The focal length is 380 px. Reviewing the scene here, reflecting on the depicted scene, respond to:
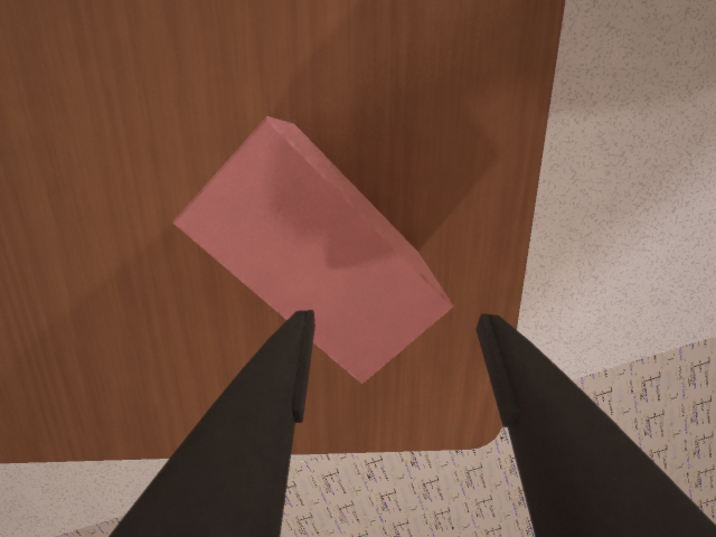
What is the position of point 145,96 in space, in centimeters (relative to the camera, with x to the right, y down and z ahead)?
(-8.2, -6.6, 14.8)

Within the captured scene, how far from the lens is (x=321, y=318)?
0.378ft

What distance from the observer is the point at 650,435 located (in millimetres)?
1385

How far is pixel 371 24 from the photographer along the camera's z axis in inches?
5.63

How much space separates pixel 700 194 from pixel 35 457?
34.8cm

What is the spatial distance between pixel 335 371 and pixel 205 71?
0.467 feet

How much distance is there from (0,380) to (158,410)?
0.074 metres

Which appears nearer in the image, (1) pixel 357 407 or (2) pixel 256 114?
(2) pixel 256 114

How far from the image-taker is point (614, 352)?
0.194m

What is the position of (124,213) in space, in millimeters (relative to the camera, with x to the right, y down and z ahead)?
(-99, -23, 162)

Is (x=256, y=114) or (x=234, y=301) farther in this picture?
(x=234, y=301)

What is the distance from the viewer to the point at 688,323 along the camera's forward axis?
0.190 meters

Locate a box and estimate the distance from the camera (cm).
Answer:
(314, 248), 10.8 cm

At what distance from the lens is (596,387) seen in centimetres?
130.8

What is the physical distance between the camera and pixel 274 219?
10.5cm

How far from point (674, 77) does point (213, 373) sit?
23.8 centimetres

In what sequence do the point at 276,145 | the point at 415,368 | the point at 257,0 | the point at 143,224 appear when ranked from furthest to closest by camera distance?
1. the point at 415,368
2. the point at 143,224
3. the point at 257,0
4. the point at 276,145

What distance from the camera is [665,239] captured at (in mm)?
175
